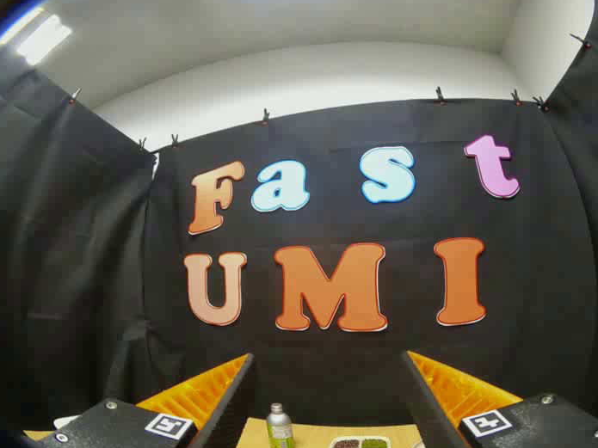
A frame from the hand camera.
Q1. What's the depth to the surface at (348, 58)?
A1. Approx. 237.4 centimetres.

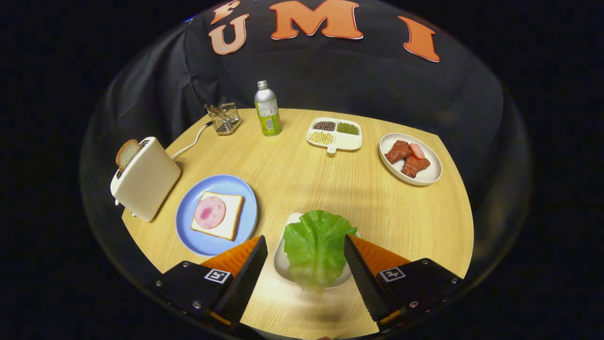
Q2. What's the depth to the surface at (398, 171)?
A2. Approx. 31.1 centimetres.

